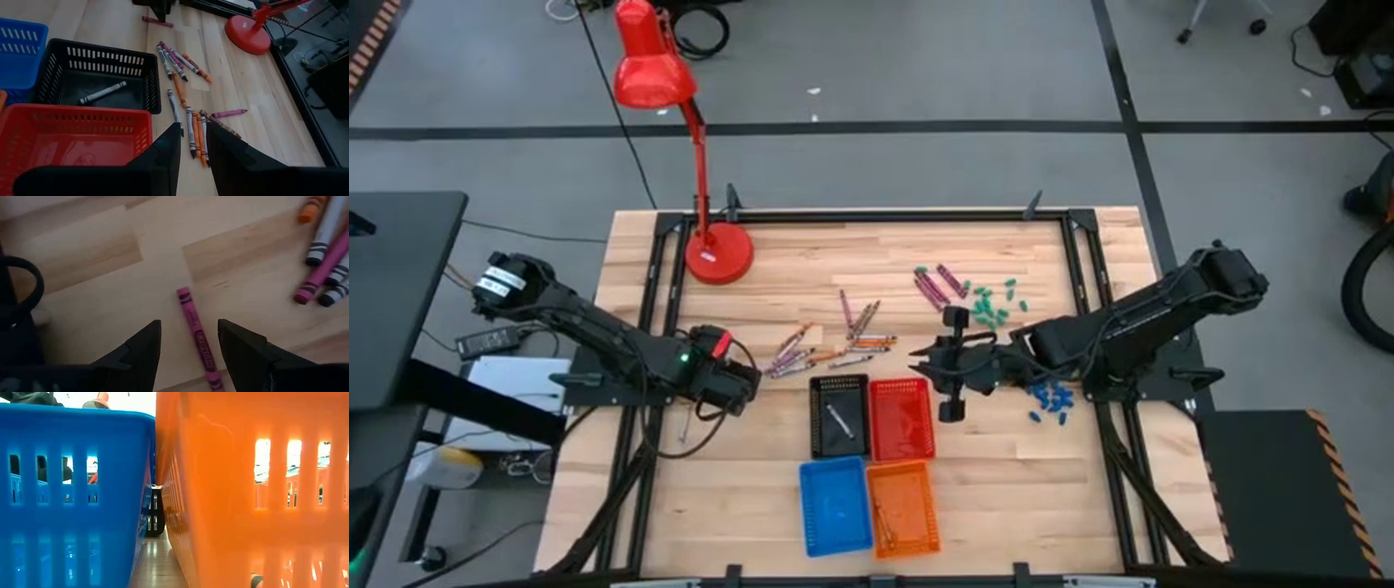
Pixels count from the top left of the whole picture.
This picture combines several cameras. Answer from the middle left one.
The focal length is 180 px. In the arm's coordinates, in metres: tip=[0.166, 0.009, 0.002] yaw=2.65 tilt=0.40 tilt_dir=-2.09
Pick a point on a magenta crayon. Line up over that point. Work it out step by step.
Magenta crayon: at (196, 334)
Going straight down, the gripper lands at: (190, 323)
Gap right in the picture ≈ 0.004 m
Gap up in the picture ≈ -0.008 m
Picture right, in the arm's axes = (cos(yaw), sin(yaw)) = (cos(2.65), sin(2.65)) = (-0.882, 0.472)
Picture up, in the arm's axes = (-sin(yaw), cos(yaw)) = (-0.472, -0.882)
Move = gap right × picture right + gap up × picture up = 0.004 × (-0.882, 0.472) + (-0.008) × (-0.472, -0.882) = (0.000, 0.009) m
New position = tip + move = (0.166, 0.009) + (0.000, 0.009) = (0.166, 0.018) m
Length of the move = √(0.000² + 0.009²) = 0.009 m
Lined up already (within 0.02 m)? 0.009 < 0.02, so yes
